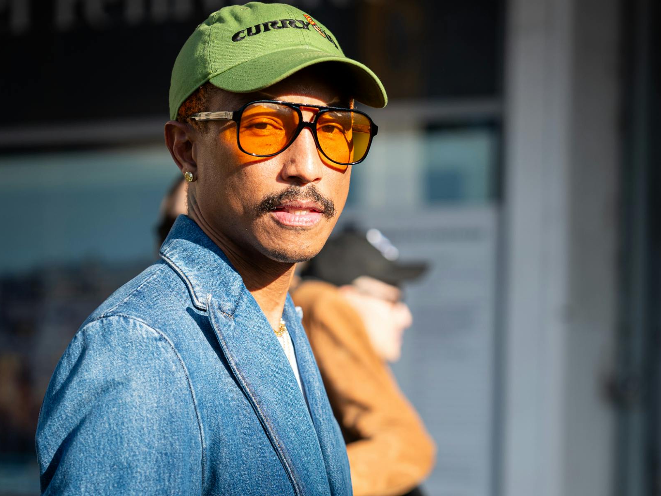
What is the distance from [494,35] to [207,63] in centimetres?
382

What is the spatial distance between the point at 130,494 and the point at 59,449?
0.12 meters

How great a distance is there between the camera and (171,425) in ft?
3.47

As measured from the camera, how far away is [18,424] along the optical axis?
5.75 metres

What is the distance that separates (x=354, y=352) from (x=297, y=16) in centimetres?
124

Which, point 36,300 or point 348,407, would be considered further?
point 36,300

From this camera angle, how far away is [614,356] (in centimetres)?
464

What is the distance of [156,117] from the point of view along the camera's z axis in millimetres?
5502

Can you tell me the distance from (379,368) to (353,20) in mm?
3164

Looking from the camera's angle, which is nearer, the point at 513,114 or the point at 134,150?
the point at 513,114

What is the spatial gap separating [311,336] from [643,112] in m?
3.12

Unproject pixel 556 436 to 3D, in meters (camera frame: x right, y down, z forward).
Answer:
(1.31, 1.09, 4.45)

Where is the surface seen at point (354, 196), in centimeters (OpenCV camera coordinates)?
(16, -34, 506)

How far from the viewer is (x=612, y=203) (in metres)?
4.70

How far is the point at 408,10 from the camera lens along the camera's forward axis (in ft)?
16.2

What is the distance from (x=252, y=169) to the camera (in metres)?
1.31

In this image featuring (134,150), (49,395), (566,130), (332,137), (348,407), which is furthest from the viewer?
(134,150)

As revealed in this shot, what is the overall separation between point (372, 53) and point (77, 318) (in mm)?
2849

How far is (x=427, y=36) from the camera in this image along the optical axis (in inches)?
193

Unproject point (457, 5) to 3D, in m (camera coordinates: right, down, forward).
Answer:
(0.80, -1.53, 4.85)

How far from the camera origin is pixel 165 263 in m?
1.32

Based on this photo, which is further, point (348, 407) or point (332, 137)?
point (348, 407)

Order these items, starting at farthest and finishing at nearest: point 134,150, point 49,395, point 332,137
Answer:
1. point 134,150
2. point 332,137
3. point 49,395
